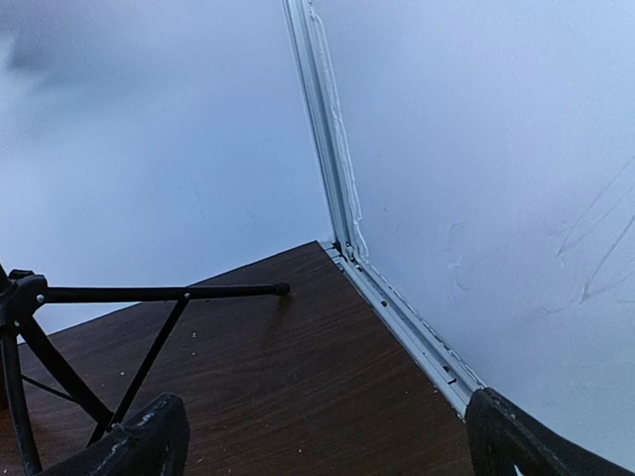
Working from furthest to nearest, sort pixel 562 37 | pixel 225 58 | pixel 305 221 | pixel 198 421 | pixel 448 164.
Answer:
pixel 305 221
pixel 225 58
pixel 198 421
pixel 448 164
pixel 562 37

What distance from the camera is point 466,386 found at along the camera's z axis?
0.300 m

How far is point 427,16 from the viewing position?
210mm

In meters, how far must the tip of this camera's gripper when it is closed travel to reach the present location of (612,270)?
0.170

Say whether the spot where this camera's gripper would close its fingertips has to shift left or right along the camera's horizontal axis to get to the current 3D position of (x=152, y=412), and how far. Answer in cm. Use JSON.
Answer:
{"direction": "left", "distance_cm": 4.9}

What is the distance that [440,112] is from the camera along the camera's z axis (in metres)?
0.249

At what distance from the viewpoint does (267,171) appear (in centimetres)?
49.8

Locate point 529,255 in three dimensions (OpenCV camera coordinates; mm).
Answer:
(144, 14, 204)

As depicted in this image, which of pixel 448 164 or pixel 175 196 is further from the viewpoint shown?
pixel 175 196

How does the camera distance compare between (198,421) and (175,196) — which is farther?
(175,196)

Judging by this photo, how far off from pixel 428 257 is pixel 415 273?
0.049 meters

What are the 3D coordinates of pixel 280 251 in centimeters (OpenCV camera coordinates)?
(-6.9, 2.6, 55.4)

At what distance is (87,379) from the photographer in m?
0.347

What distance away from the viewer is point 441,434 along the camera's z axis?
0.230 meters

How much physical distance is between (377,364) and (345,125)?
30.2cm

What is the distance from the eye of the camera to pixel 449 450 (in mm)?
215

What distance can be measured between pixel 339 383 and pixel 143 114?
42.4 centimetres

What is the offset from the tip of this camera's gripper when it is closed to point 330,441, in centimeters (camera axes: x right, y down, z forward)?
(0.6, 11.9, 15.5)

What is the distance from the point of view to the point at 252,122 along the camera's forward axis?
0.463 m

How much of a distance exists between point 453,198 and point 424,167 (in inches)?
1.83

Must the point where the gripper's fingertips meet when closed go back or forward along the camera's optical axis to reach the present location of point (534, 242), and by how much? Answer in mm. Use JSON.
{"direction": "forward", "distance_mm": 103}

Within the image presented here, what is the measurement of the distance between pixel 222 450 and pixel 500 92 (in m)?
0.357

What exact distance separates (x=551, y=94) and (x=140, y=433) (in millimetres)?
229

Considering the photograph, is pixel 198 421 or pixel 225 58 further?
pixel 225 58

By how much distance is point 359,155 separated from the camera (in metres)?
0.432

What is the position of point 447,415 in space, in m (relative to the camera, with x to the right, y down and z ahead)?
(0.107, 0.152, 0.244)

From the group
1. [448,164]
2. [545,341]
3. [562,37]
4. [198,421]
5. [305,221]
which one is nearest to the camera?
[562,37]
